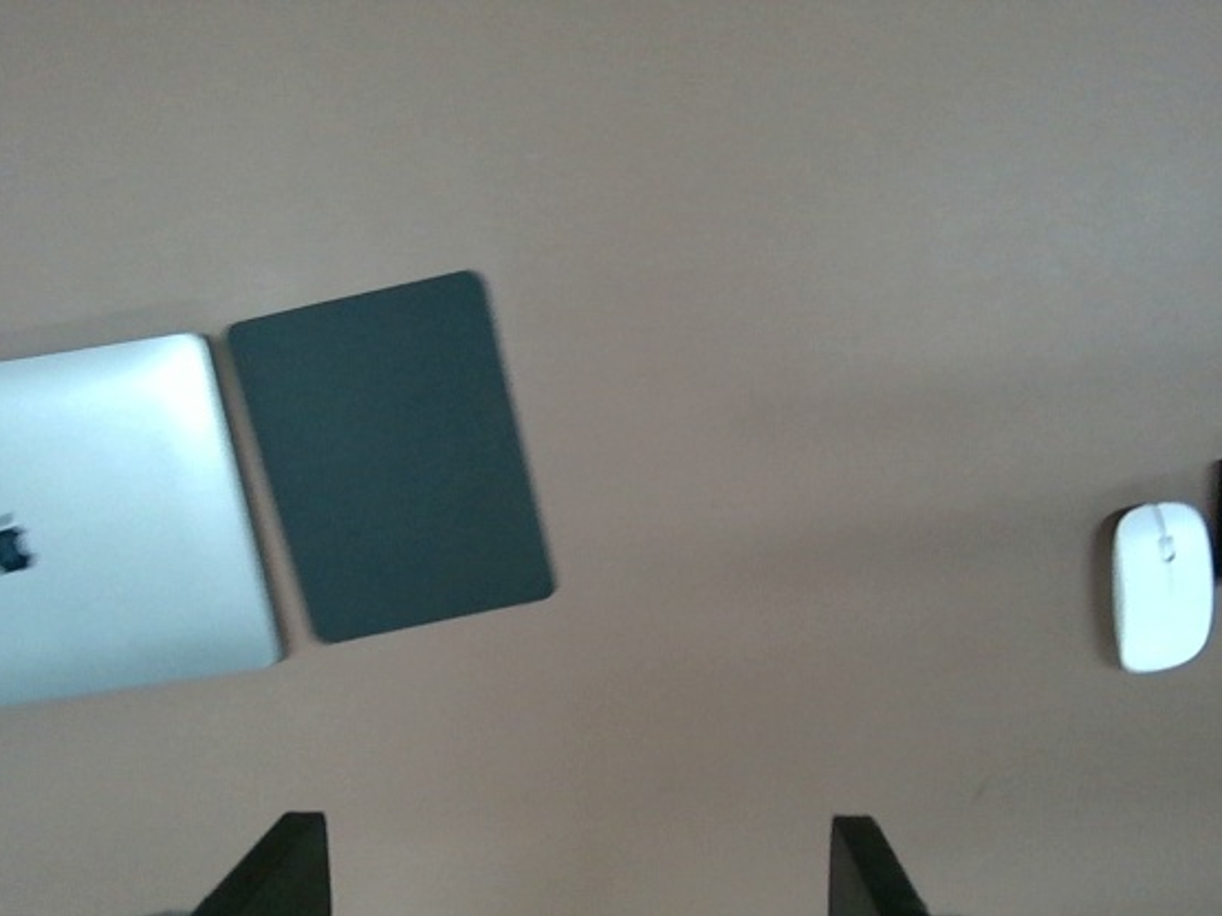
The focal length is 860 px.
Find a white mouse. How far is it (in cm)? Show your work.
Pixel: (1161, 538)
Edges: (1162, 503), (1162, 668)
Size in the image = 668 − 503 = 165 px
Real size ≈ 11.0 cm
Distance = focal length × real size / size in the image = 860 × 11.0 / 165 = 57.3 cm
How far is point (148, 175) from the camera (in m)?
0.492
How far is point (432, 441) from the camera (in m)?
0.527
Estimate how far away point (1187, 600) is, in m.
0.541
